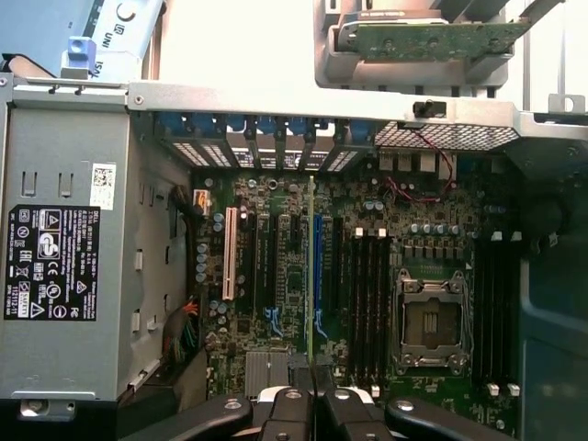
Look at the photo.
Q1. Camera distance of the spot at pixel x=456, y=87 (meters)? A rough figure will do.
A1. That's 0.39 meters.

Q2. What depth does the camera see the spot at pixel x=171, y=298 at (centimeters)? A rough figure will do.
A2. The camera is 30 centimeters from the spot at pixel x=171, y=298.

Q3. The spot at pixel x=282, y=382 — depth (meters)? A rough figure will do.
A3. It's about 0.34 meters away.

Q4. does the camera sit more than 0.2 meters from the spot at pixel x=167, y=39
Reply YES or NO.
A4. YES.

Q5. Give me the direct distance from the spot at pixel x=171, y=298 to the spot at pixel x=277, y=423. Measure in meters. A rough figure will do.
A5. My estimate is 0.24 meters.

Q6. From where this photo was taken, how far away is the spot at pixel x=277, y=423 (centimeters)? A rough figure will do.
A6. The depth is 8 centimeters.

